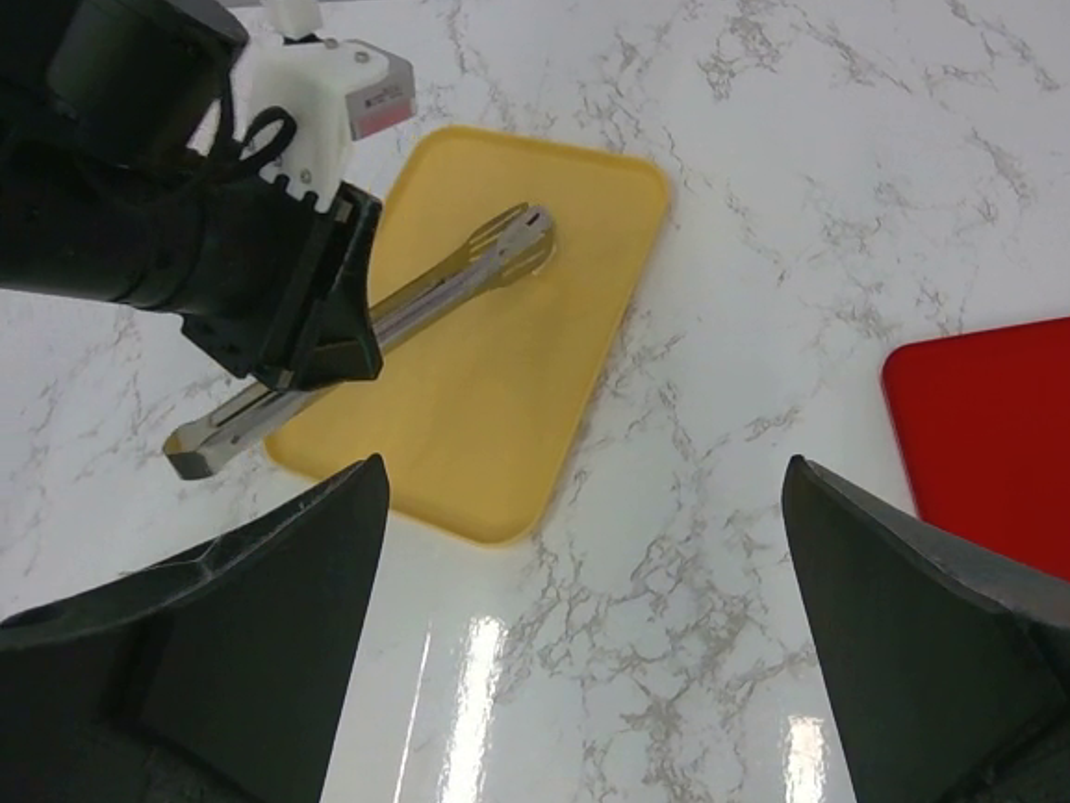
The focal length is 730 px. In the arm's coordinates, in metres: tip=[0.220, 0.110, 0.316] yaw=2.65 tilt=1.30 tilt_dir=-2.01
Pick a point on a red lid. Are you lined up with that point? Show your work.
Red lid: at (1041, 431)
Spot straight below the gripper: (687, 625)
Gap right in the image ~ 0.215 m
Gap up in the image ~ 0.102 m
Image right, in the arm's axes = (cos(yaw), sin(yaw)) = (cos(2.65), sin(2.65)) = (-0.882, 0.472)
Image up, in the arm's axes = (-sin(yaw), cos(yaw)) = (-0.472, -0.882)
Move = gap right * image right + gap up * image up = 0.215 * (-0.882, 0.472) + 0.102 * (-0.472, -0.882) = (-0.238, 0.012) m
Target = tip + move = (0.220, 0.110) + (-0.238, 0.012) = (-0.018, 0.122) m
Distance to move = sqrt((-0.238)**2 + 0.012**2) = 0.238 m
Lined up (within 0.02 m)? 0.238 >= 0.02, so no
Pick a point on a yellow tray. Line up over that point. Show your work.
Yellow tray: at (471, 408)
Spot straight below the gripper: (687, 625)
Gap right in the image ~ -0.138 m
Gap up in the image ~ 0.146 m
Image right, in the arm's axes = (cos(yaw), sin(yaw)) = (cos(2.65), sin(2.65)) = (-0.882, 0.472)
Image up, in the arm's axes = (-sin(yaw), cos(yaw)) = (-0.472, -0.882)
Move = gap right * image right + gap up * image up = -0.138 * (-0.882, 0.472) + 0.146 * (-0.472, -0.882) = (0.053, -0.194) m
Target = tip + move = (0.220, 0.110) + (0.053, -0.194) = (0.273, -0.084) m
Distance to move = sqrt(0.053**2 + (-0.194)**2) = 0.201 m
Already lined up (within 0.02 m)? 0.201 >= 0.02, so no
